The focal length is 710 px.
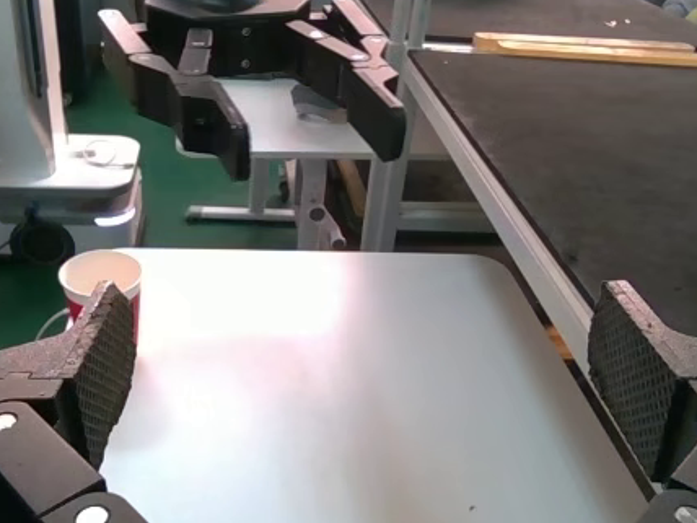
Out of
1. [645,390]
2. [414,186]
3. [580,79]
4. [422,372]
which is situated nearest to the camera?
[645,390]

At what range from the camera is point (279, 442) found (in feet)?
2.283

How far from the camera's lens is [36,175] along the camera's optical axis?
221.6 centimetres

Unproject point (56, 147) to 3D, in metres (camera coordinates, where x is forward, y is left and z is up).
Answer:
(2.279, 0.961, 0.374)

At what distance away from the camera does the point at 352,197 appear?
63.95 inches

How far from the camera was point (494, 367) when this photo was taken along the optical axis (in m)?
0.813

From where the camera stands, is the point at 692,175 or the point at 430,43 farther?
the point at 430,43

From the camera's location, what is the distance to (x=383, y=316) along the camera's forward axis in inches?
34.66

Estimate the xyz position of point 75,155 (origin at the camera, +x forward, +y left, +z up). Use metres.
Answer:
(2.396, 0.941, 0.365)

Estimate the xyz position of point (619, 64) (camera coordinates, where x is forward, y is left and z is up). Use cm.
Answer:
(121.3, -45.4, 33.1)

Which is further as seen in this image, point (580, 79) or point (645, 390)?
point (580, 79)

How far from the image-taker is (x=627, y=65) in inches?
47.17

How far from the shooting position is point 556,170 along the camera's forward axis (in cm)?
80.7

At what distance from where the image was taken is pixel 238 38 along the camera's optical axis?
338mm

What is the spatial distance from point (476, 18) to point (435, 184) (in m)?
0.364

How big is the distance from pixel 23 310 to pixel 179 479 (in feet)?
5.420

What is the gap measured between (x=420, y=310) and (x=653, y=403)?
0.771 metres

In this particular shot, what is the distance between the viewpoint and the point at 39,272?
7.384 feet

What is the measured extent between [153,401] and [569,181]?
0.503 metres

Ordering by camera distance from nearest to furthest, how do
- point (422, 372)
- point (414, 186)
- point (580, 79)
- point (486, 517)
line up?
1. point (486, 517)
2. point (422, 372)
3. point (580, 79)
4. point (414, 186)

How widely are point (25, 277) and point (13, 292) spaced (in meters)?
0.085

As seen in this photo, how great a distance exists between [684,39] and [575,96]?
0.523 meters

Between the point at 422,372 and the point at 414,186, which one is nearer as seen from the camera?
the point at 422,372
